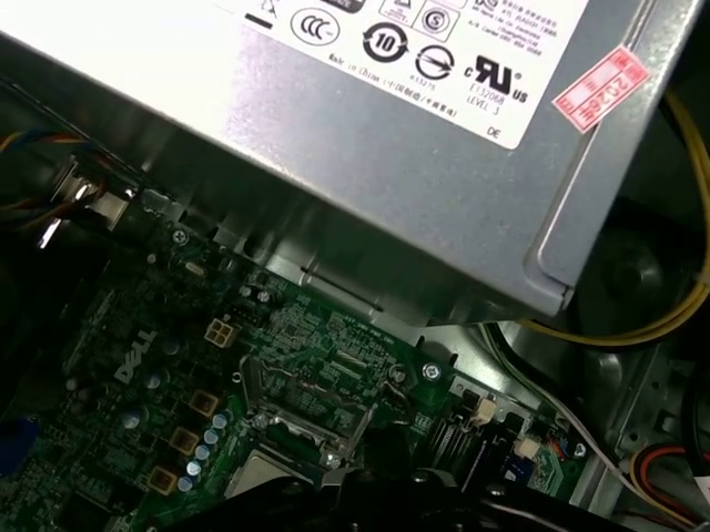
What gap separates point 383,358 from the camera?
202mm

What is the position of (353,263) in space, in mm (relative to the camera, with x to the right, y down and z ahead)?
(-1, -2, 118)

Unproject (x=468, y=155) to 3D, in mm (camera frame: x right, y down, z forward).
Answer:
(17, -17, 66)

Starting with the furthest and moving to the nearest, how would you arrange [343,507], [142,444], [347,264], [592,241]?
[142,444] → [347,264] → [343,507] → [592,241]

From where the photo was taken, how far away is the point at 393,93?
0.067m

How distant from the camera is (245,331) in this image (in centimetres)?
20.4

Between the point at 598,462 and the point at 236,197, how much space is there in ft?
0.656

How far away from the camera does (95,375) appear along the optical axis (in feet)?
0.661

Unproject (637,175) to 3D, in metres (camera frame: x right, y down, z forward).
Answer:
(0.123, -0.042, 0.189)

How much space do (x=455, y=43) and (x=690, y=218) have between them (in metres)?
0.193

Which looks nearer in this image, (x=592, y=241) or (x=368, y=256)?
(x=592, y=241)

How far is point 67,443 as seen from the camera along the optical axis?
19.7 cm

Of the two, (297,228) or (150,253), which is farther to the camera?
(150,253)

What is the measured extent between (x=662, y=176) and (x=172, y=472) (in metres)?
0.245

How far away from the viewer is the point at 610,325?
8.43 inches

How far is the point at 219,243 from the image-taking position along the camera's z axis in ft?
0.708

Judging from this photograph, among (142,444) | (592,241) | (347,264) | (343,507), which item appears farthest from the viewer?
(142,444)

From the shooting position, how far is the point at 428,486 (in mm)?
100

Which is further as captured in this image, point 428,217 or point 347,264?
point 347,264

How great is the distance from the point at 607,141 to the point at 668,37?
0.067 feet

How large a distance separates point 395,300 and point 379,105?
0.093 meters

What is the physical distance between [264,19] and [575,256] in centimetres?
6.0

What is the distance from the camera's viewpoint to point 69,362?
20.2cm
